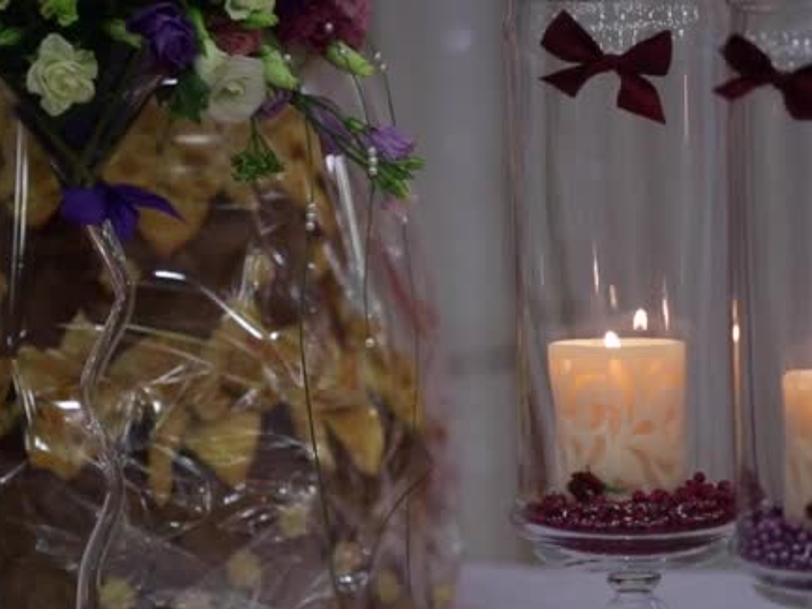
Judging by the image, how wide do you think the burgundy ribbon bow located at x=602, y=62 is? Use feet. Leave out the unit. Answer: 0.2
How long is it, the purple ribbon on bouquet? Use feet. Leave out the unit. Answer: 0.2
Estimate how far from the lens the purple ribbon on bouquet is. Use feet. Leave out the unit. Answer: 4.4
